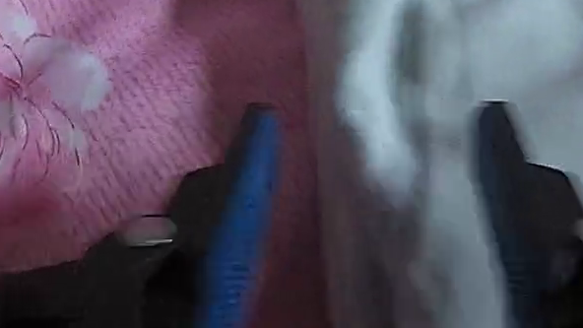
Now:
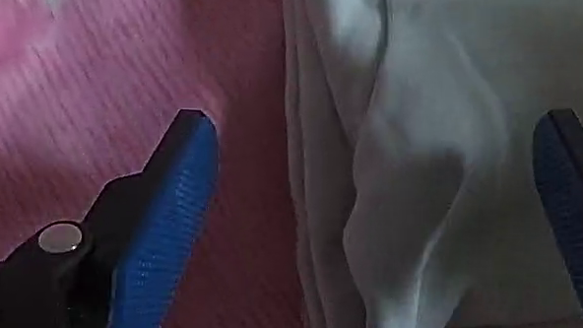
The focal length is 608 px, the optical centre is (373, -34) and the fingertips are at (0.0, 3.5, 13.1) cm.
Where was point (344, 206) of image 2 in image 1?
out of view
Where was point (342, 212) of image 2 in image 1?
out of view
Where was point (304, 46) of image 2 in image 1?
[339, 185]
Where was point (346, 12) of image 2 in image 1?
[380, 151]
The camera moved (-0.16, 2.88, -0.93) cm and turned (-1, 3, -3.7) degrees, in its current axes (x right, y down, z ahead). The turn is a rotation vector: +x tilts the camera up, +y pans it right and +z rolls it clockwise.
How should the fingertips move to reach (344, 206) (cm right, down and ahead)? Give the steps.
Same point in image 1: out of view, so can't triangulate
Estimated depth ≈ 12.4 cm
Right of the camera ≈ -0.6 cm
Down from the camera ≈ 5.2 cm
From the fingertips = (right, down, depth) - fingertips = (-0.6, 5.2, 12.4) - (0.0, 3.5, 13.1) = (-0.6, 1.7, -0.7) cm
Is that point where the fingertips would close? maybe
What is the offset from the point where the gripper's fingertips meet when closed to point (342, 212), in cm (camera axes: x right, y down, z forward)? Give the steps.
Same point in image 1: out of view, so can't triangulate
Estimated depth ≈ 12.3 cm
Right of the camera ≈ -0.7 cm
Down from the camera ≈ 5.3 cm
From the fingertips = (right, down, depth) - fingertips = (-0.7, 5.3, 12.3) - (0.0, 3.5, 13.1) = (-0.7, 1.8, -0.8) cm
Is that point where the fingertips would close? maybe
